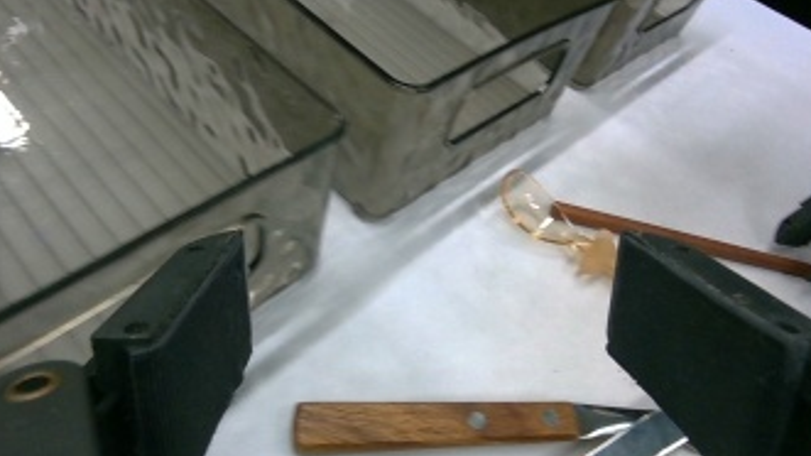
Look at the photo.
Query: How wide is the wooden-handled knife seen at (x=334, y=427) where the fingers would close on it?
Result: roughly 0.013 meters
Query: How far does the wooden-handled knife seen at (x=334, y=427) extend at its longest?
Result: roughly 0.121 meters
